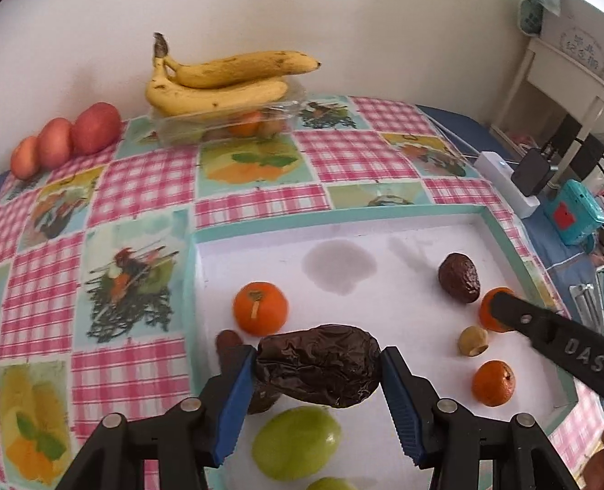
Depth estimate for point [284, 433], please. About 11.8cm from the camera.
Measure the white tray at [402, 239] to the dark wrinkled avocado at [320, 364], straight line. Just about 17.4cm.
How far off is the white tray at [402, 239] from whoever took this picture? Close to 24.8cm.
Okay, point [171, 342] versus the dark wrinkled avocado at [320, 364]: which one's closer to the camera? The dark wrinkled avocado at [320, 364] is closest.
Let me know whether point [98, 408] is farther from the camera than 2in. yes
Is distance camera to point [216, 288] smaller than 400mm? yes
